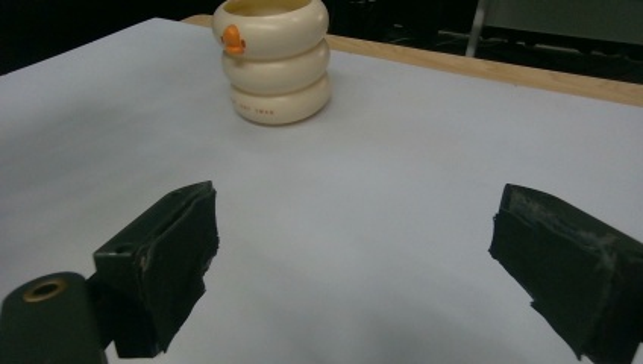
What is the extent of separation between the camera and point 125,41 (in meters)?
0.515

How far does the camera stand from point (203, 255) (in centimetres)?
8.3

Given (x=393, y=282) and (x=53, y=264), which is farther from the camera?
(x=53, y=264)

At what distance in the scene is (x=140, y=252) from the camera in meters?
0.061

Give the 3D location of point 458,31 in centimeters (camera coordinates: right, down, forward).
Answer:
(76.7, -83.8, 182.2)

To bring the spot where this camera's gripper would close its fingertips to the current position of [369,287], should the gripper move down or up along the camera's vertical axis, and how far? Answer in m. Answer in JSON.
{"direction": "down", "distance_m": 0.055}

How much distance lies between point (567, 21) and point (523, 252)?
172.7cm

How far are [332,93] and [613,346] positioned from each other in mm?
326

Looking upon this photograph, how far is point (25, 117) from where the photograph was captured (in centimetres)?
36.1

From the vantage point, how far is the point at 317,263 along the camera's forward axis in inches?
8.15

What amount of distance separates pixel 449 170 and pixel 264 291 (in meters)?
0.167

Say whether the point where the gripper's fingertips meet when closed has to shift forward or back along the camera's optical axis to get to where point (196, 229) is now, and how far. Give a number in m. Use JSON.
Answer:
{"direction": "back", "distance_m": 0.034}

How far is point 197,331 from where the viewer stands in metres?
0.180

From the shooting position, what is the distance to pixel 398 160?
0.897 ft

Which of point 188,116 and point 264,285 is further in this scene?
point 188,116

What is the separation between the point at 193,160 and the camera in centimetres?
28.9

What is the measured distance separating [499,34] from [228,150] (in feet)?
6.555

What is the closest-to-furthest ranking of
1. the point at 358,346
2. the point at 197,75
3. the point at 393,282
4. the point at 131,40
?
the point at 358,346 → the point at 393,282 → the point at 197,75 → the point at 131,40

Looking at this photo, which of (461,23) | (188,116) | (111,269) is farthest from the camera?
(461,23)

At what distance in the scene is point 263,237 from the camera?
22.4 cm

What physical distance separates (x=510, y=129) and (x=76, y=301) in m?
0.326

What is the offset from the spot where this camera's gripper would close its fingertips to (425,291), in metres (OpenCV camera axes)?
(0.051, 0.057, 0.077)

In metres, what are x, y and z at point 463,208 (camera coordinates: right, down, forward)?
(0.100, 0.019, 0.232)

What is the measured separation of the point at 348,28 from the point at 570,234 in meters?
1.794

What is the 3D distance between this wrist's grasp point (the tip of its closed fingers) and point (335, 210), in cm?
12.6

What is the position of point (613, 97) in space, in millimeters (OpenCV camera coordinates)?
(319, -92, 357)

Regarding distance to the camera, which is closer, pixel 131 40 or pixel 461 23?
pixel 131 40
